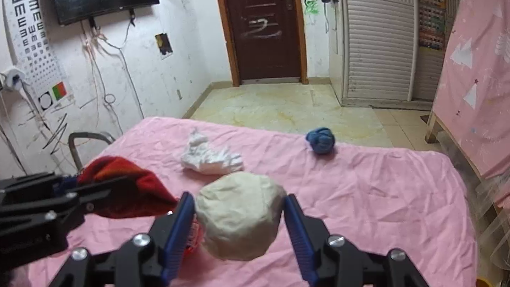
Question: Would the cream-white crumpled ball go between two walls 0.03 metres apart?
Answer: No

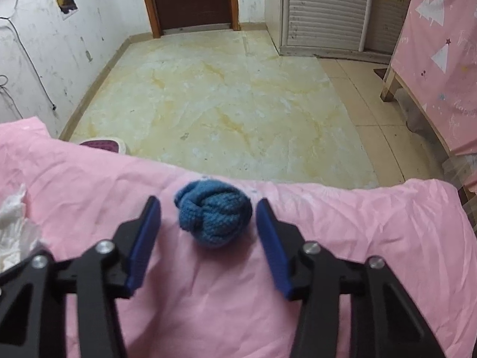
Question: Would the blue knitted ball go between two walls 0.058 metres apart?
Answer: Yes

